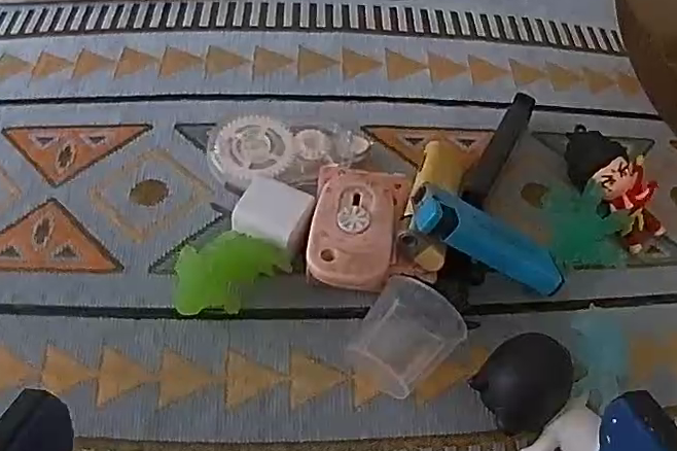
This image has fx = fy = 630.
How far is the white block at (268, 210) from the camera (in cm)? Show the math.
True size ≈ 3.3 cm
Edge pixels: (240, 198), (309, 228)
Size in the image = sqrt((309 - 240)^2 + (228 - 198)^2) = 75 px
Depth = focal length * true size / size in the image = 630 * 3.3 / 75 = 27.7 cm
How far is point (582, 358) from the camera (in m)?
0.26
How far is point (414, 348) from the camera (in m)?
0.24
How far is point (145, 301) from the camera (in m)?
0.27
